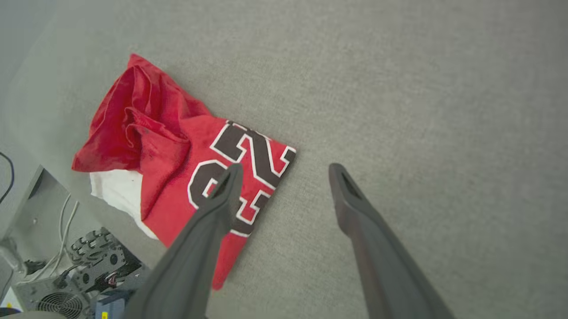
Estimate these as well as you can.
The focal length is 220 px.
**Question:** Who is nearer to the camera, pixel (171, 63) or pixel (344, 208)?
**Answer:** pixel (344, 208)

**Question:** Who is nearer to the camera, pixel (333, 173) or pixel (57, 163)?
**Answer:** pixel (333, 173)

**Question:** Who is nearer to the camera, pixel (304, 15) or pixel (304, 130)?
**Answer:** pixel (304, 130)

